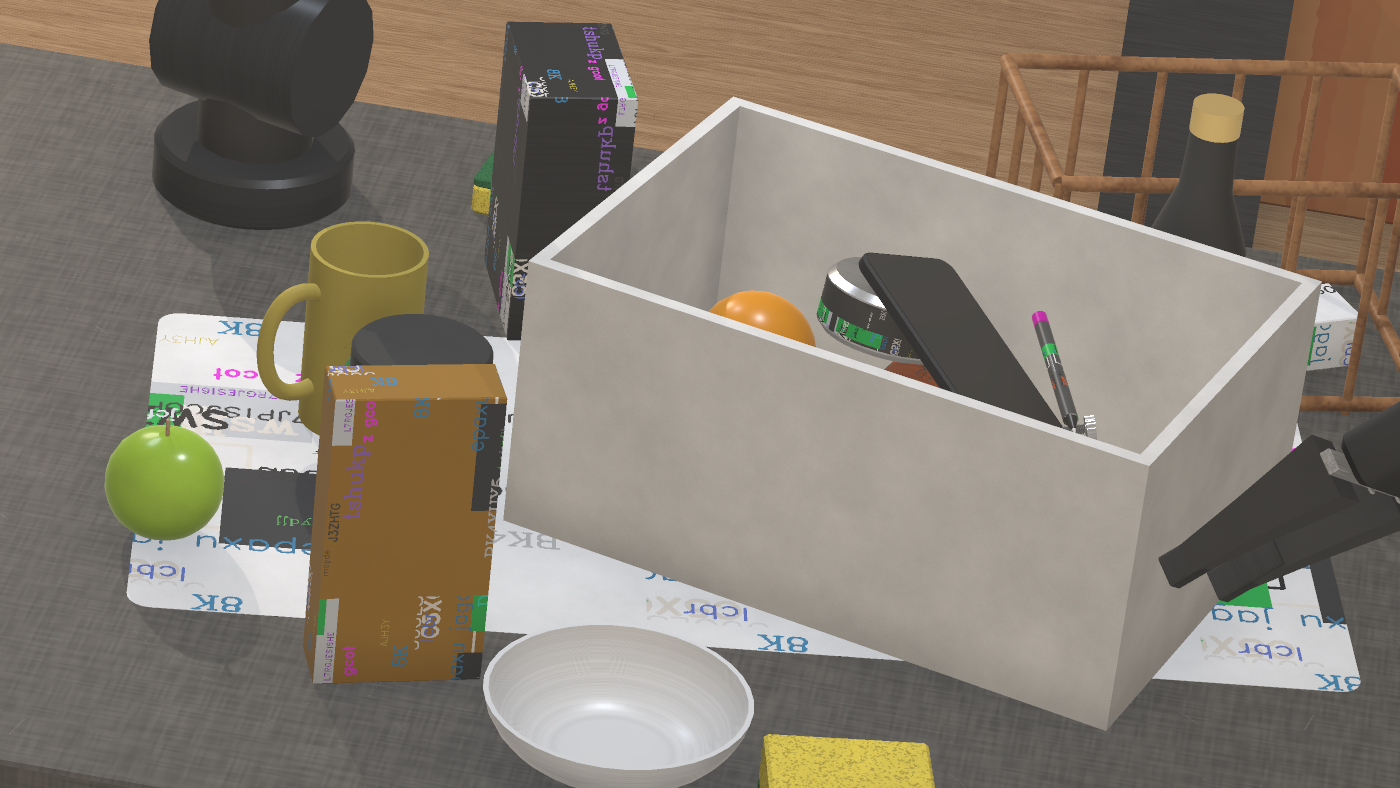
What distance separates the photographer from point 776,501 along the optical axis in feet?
10.200

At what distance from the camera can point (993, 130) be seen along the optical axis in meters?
3.468

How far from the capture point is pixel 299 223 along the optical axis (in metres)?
3.485

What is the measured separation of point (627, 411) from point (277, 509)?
21.7 cm

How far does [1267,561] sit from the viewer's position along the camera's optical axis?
2.798m

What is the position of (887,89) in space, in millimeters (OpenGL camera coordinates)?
(179, 291, -5305)

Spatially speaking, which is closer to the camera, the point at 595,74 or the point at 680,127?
the point at 595,74

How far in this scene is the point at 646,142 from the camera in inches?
202.97

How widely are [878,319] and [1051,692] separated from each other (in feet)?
0.818

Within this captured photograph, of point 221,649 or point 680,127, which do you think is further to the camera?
point 680,127

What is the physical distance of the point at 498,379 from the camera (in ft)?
9.777

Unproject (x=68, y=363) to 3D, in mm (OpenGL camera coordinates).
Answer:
(-376, 18, -3310)

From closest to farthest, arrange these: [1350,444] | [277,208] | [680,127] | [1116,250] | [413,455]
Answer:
[1350,444] < [413,455] < [1116,250] < [277,208] < [680,127]

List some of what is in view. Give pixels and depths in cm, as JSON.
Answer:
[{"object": "phone", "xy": [952, 333], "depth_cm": 315.3}, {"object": "box", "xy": [553, 145], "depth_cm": 332.6}]

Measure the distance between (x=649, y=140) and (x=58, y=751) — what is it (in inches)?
89.42

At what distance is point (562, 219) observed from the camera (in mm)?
3353

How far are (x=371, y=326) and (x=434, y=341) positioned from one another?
0.126ft

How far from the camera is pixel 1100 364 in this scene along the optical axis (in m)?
3.276
